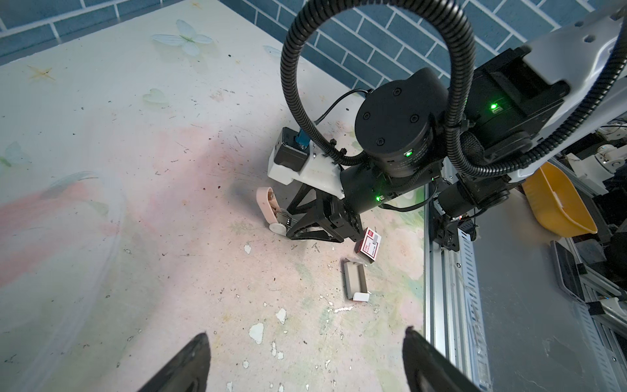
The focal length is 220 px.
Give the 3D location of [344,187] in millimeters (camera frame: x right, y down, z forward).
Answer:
(46, -28, 258)

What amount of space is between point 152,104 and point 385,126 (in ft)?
1.235

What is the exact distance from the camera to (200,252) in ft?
0.922

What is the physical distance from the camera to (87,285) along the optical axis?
22.7 cm

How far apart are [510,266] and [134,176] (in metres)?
0.763

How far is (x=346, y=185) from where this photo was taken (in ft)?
0.843

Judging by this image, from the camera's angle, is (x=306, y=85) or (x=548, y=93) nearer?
(x=548, y=93)

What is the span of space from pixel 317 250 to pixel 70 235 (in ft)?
0.977

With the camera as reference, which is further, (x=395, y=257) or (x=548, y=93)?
(x=395, y=257)

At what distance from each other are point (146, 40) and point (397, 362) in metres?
0.671

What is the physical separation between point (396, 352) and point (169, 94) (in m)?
0.530

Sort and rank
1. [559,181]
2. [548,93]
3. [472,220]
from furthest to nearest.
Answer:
[559,181] > [472,220] > [548,93]

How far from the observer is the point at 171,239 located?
275 millimetres

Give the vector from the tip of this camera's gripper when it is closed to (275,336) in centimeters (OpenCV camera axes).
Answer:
(-3.5, 8.9, 17.6)

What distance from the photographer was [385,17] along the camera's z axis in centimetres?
53.4

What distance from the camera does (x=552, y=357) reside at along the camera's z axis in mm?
431

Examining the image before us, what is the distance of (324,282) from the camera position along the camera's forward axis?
0.325 m

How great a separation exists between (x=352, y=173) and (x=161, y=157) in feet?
0.899

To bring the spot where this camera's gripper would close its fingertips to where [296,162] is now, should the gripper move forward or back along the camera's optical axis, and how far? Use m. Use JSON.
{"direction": "forward", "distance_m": 0.133}

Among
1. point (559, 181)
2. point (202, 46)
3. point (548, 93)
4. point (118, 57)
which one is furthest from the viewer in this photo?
point (559, 181)

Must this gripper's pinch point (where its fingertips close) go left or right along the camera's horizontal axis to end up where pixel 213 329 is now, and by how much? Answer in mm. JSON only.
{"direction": "left", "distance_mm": 103}

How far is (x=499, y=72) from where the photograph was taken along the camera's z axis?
7.01 inches

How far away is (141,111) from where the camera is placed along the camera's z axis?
1.126 feet

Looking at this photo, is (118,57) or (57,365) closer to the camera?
(57,365)

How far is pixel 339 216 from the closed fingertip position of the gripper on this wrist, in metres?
0.167

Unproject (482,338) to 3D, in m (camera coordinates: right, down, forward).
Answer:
(0.314, 0.205, 0.388)

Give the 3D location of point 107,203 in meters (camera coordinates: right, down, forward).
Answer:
(-0.241, -0.013, 0.269)
